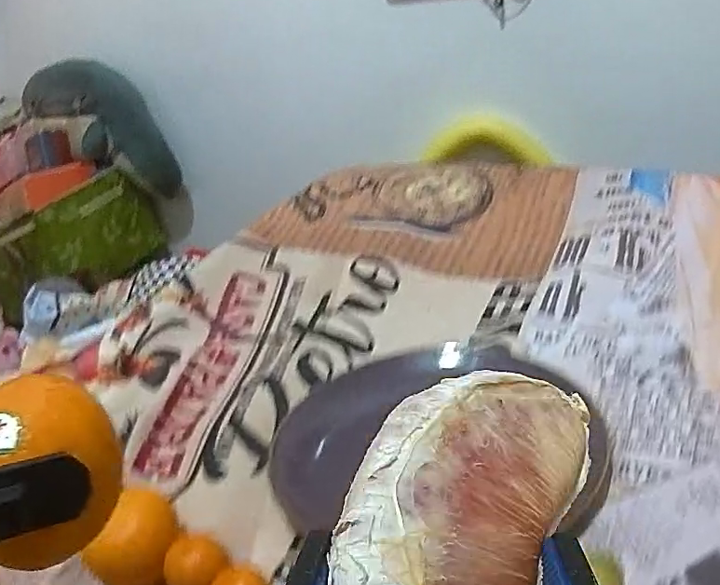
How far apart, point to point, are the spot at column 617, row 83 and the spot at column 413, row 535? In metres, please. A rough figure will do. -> 1.32 metres
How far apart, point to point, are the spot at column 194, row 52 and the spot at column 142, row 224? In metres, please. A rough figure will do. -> 0.53 metres
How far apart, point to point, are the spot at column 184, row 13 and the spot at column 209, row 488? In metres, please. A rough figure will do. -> 1.49 metres
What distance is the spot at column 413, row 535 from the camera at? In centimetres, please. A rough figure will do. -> 10 centimetres
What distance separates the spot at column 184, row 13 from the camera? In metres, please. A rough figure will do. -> 1.44 metres
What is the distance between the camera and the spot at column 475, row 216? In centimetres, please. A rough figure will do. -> 60 centimetres
